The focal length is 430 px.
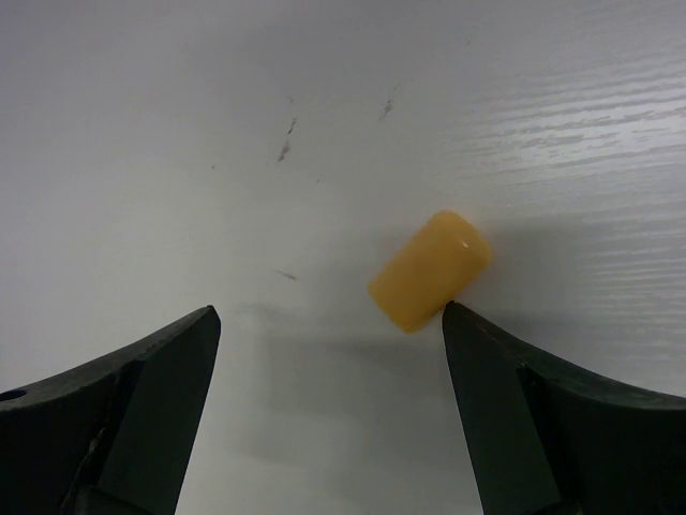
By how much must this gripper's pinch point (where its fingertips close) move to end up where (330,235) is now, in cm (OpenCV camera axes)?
(-0.1, -2.9, 2.2)

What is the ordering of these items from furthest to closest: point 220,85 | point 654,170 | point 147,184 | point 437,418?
point 147,184
point 220,85
point 437,418
point 654,170

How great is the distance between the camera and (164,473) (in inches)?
4.11

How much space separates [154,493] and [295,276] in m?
0.096

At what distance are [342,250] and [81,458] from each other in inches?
4.46

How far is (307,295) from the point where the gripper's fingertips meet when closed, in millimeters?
31

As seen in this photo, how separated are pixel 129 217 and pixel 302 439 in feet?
0.454

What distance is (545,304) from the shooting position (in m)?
0.142

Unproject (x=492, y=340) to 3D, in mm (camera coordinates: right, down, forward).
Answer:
(37, 20, 105)

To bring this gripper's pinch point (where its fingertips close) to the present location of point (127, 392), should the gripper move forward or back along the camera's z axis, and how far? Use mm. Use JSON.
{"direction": "back", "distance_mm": 62}

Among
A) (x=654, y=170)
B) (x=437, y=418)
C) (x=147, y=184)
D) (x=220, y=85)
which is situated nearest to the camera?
(x=654, y=170)

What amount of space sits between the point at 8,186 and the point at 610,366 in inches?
12.59

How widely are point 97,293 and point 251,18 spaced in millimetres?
162

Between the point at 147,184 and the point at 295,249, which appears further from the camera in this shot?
the point at 147,184

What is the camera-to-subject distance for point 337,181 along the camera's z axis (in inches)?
6.59

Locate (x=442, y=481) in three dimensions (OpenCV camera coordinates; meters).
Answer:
(0.038, 0.086, 0.163)

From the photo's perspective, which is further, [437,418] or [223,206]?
[223,206]

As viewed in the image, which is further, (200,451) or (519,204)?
(200,451)

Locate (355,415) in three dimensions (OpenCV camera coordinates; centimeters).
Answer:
(0.4, 6.4, 17.5)

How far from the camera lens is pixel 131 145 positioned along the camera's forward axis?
208 millimetres

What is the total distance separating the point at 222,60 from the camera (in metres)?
0.183

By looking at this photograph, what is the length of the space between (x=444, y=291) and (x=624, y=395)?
80 mm

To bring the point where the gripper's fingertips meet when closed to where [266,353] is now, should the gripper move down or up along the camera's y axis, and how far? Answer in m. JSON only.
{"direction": "down", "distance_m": 0.022}

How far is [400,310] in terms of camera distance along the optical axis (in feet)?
0.503

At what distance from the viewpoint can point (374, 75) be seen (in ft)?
0.516

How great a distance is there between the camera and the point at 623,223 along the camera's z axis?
13.1 cm

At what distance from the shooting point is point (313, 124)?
0.169 m
